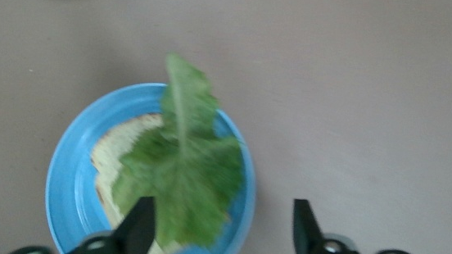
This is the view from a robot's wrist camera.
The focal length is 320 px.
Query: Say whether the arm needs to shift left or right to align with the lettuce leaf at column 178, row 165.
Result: left
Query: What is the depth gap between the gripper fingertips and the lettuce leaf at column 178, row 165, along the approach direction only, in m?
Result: around 0.120 m
